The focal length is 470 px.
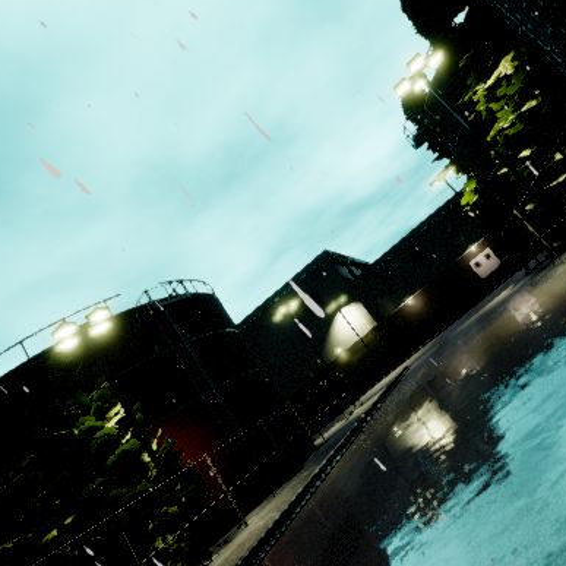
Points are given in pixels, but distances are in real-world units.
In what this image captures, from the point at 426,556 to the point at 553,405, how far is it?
96.5 inches

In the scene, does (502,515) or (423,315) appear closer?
(502,515)

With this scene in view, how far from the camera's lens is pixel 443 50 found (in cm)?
1944

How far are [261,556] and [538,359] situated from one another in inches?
308

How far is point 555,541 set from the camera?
138 inches

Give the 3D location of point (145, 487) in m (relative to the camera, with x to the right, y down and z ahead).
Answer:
(-4.93, 7.46, 19.73)

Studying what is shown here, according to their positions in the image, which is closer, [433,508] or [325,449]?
[433,508]

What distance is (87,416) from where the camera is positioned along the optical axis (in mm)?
21719

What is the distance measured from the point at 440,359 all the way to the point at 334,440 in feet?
24.5

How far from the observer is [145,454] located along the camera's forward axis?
69.8ft

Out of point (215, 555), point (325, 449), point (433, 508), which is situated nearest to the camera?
point (433, 508)

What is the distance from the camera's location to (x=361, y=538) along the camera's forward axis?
7.29 metres

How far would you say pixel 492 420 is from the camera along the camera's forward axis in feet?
24.3

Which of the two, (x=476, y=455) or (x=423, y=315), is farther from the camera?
(x=423, y=315)

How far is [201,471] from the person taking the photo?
81.8 feet

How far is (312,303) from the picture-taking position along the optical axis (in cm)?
177

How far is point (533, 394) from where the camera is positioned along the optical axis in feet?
22.8

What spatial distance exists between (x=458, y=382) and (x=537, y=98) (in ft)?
33.6

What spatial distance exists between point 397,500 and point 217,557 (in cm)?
1256

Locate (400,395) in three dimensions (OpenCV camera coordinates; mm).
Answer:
(5774, 5240, 22866)

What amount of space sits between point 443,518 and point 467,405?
462 centimetres

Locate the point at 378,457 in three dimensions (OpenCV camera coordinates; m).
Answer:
(2.51, 4.30, 12.37)

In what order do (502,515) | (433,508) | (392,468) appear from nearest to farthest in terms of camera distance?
(502,515) < (433,508) < (392,468)
